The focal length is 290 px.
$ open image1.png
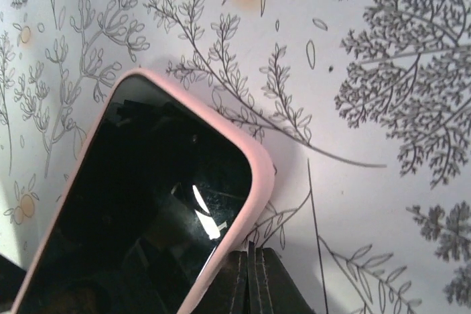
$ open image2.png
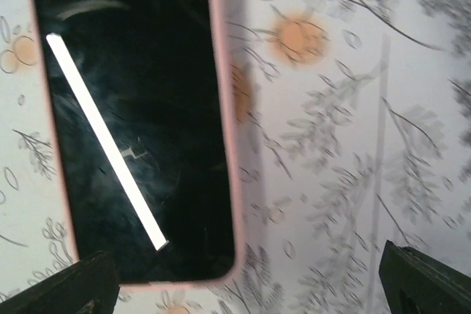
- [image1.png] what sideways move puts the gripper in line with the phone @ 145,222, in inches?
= 1.5 left
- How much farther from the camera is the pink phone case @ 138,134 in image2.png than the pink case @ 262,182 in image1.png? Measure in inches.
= 1.2
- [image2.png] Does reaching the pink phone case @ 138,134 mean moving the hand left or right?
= left
